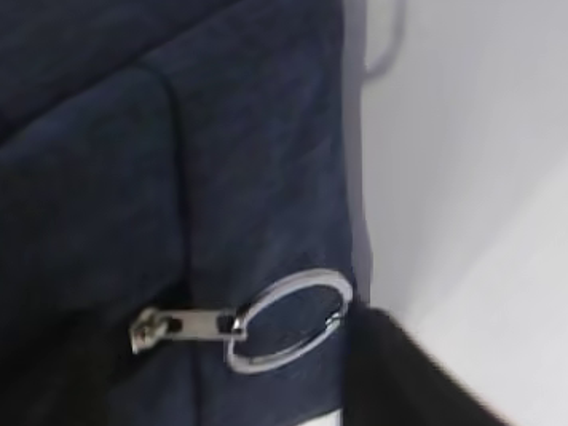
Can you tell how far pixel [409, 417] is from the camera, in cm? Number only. 8.8
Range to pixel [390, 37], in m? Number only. 0.222
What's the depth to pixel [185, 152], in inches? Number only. 6.0
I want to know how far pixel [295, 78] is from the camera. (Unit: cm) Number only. 18.7
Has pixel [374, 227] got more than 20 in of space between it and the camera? no
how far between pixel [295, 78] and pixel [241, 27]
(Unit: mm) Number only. 20
